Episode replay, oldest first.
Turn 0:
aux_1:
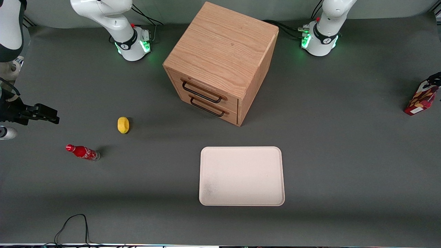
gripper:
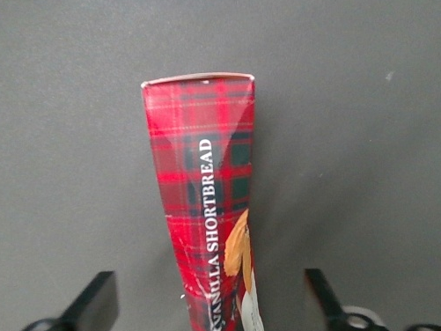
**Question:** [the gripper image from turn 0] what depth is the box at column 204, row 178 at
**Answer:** The box at column 204, row 178 has a depth from the camera of 11.7 cm.

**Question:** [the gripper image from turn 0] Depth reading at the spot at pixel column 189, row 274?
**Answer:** The range from the camera to the spot at pixel column 189, row 274 is 12.3 cm.

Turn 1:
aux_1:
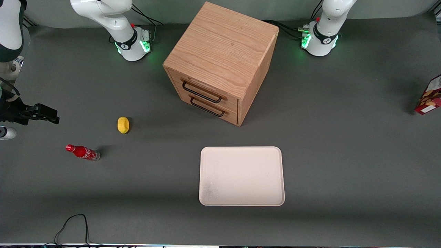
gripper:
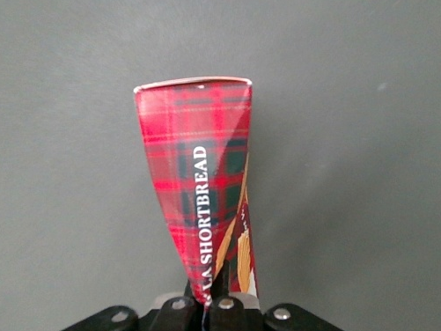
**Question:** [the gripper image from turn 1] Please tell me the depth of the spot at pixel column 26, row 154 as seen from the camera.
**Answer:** The camera sees the spot at pixel column 26, row 154 at a depth of 28.1 cm.

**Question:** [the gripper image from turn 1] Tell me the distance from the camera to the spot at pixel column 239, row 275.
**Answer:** From the lens, the spot at pixel column 239, row 275 is about 15.1 cm away.

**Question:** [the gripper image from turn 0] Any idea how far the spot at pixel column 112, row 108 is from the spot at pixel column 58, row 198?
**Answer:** The spot at pixel column 112, row 108 and the spot at pixel column 58, row 198 sit about 7.0 cm from each other.

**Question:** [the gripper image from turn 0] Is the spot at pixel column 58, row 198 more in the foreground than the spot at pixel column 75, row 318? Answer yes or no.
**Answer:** No.

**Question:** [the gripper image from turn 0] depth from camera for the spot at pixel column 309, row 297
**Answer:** The spot at pixel column 309, row 297 has a depth from the camera of 13.6 cm.

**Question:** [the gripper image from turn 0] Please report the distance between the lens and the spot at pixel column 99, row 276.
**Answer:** The range from the camera to the spot at pixel column 99, row 276 is 14.4 cm.

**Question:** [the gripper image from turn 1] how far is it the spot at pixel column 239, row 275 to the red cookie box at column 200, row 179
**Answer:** The spot at pixel column 239, row 275 and the red cookie box at column 200, row 179 sit about 5.7 cm from each other.

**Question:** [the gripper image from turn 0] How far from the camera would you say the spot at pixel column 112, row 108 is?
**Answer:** The distance between the lens and the spot at pixel column 112, row 108 is 22.4 cm.

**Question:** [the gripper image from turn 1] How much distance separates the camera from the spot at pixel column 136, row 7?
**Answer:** The spot at pixel column 136, row 7 appears at a camera distance of 26.7 cm.

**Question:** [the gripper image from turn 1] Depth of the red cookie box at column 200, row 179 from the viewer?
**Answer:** Measured from the camera, the red cookie box at column 200, row 179 is 11.9 cm away.

